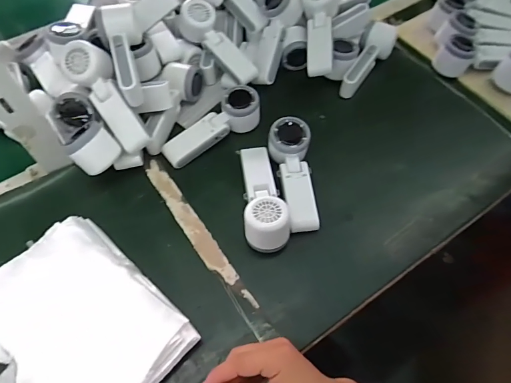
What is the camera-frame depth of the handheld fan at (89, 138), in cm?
51.8
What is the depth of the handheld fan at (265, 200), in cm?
51.8
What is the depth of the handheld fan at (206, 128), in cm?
57.9
